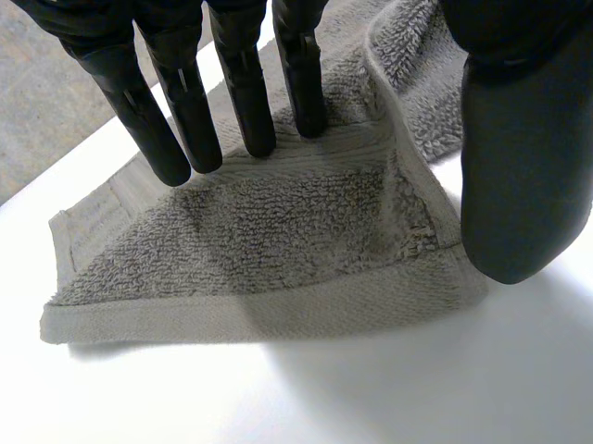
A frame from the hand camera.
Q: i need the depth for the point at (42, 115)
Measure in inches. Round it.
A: roughly 23 inches
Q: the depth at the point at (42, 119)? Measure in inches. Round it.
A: roughly 23 inches
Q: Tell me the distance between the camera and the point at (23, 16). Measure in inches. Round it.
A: roughly 21 inches
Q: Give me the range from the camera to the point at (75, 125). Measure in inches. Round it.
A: roughly 24 inches
